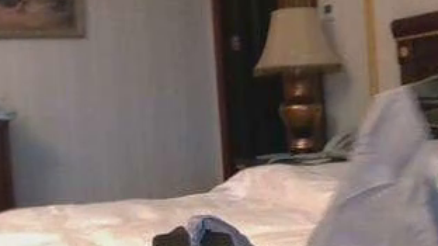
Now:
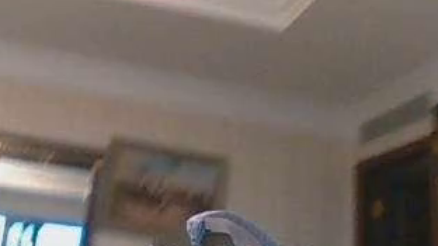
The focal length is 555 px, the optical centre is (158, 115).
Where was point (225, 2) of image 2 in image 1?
out of view
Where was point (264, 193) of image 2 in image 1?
out of view
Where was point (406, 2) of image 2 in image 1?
out of view
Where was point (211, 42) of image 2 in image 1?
out of view
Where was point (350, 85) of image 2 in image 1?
out of view
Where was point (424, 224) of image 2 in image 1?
out of view
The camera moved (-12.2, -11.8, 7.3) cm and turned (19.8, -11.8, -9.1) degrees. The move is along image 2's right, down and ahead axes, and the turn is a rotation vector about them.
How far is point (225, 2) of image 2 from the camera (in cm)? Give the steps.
Match in image 1: out of view, so can't triangulate
Depth by eye: about 298.7 cm
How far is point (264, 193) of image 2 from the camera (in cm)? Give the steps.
Match in image 1: out of view, so can't triangulate
Depth by eye: about 382.1 cm
